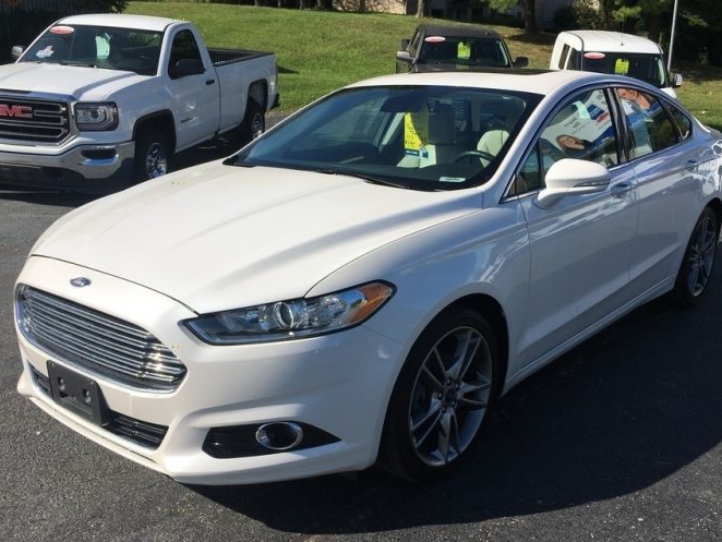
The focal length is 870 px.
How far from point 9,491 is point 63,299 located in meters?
0.90

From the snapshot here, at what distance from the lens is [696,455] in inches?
157

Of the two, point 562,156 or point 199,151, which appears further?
point 199,151

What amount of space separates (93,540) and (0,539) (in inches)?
13.5

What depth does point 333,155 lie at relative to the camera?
15.1 ft

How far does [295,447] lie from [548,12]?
50953 millimetres

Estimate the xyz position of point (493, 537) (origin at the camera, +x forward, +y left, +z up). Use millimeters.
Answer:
(3325, -511, -1026)

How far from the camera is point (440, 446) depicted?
3676mm

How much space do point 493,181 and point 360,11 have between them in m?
46.4

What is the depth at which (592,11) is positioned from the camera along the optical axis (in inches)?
1644

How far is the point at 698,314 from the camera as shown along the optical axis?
6.04 metres

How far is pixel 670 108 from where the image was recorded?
18.9 feet

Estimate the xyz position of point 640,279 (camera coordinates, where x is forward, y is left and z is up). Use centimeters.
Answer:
(512, -166, -5)

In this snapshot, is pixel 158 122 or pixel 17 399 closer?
pixel 17 399

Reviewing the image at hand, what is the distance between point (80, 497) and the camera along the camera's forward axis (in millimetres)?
3583

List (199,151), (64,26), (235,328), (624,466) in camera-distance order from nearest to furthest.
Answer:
(235,328)
(624,466)
(64,26)
(199,151)

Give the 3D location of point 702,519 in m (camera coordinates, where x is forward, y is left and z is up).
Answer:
(3.47, -1.39, -1.01)

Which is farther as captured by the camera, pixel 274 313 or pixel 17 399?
pixel 17 399

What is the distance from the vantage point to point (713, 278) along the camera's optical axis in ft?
22.9

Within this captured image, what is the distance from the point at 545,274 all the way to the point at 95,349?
6.68ft

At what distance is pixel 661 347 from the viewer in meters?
5.38

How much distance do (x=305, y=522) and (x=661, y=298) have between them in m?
3.82

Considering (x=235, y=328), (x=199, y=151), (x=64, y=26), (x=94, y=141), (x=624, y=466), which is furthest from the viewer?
(x=199, y=151)
